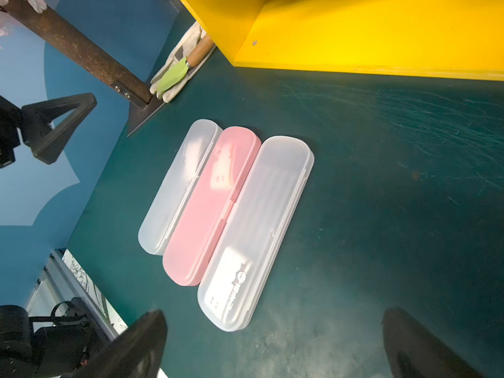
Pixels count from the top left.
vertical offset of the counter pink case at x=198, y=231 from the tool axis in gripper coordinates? Down by 99 mm.
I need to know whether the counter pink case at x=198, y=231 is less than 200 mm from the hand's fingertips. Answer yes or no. No.
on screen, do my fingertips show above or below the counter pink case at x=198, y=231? Below.
